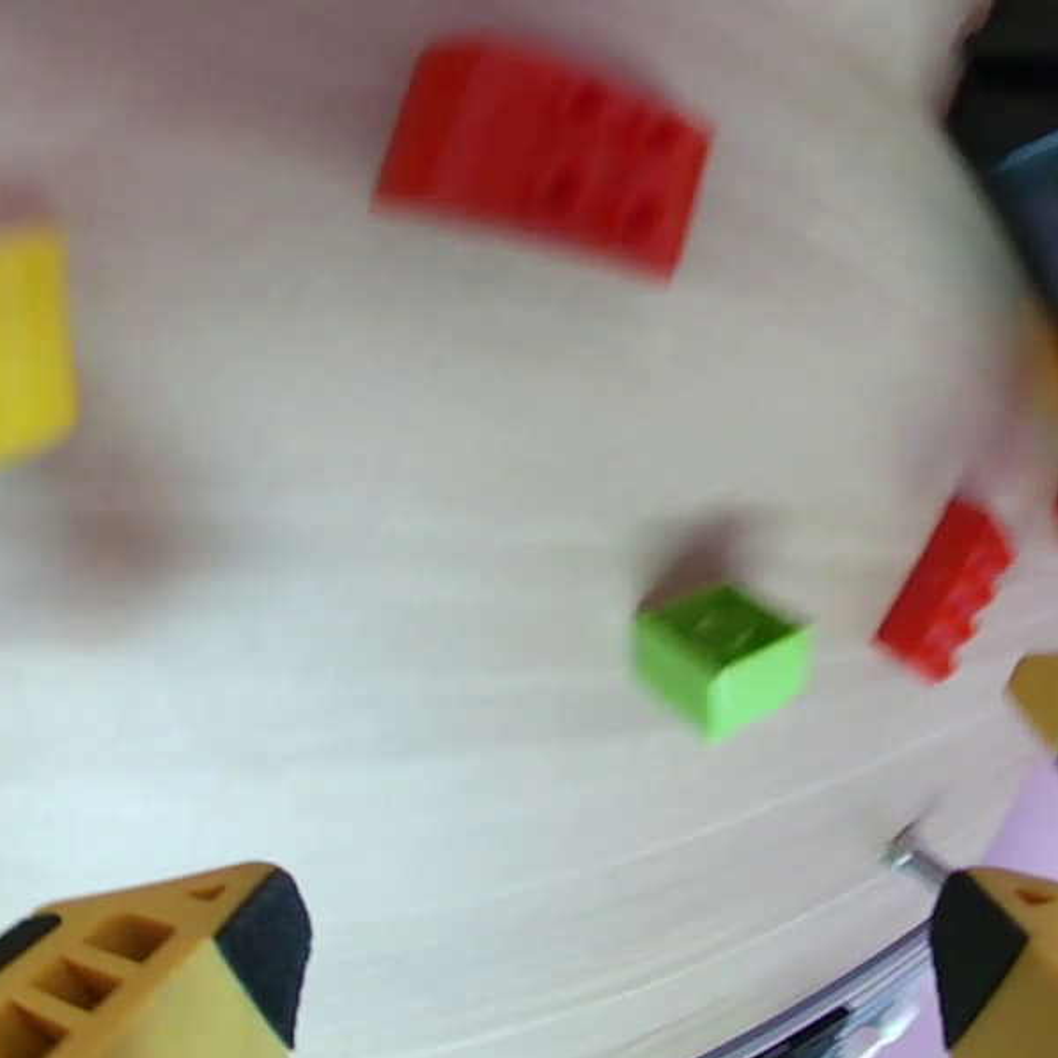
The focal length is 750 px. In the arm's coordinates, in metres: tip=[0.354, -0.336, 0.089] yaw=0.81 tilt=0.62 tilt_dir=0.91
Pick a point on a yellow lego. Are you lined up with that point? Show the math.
Yellow lego: at (9, 401)
Going straight down, the gripper lands at: (398, 661)
Offset right in the image ≈ -0.062 m
Offset up in the image ≈ 0.069 m
Image right, in the arm's axes = (cos(yaw), sin(yaw)) = (cos(0.81), sin(0.81)) = (0.689, 0.724)
Image up, in the arm's axes = (-sin(yaw), cos(yaw)) = (-0.724, 0.689)
Move = offset right × image right + offset up × image up = -0.062 × (0.689, 0.724) + 0.069 × (-0.724, 0.689) = (-0.093, 0.003) m
New position = tip + move = (0.354, -0.336) + (-0.093, 0.003) = (0.261, -0.333) m
Length of the move = √((-0.093)² + 0.003²) = 0.093 m
Lined up (within 0.02 m)? 0.093 ≥ 0.02, so no
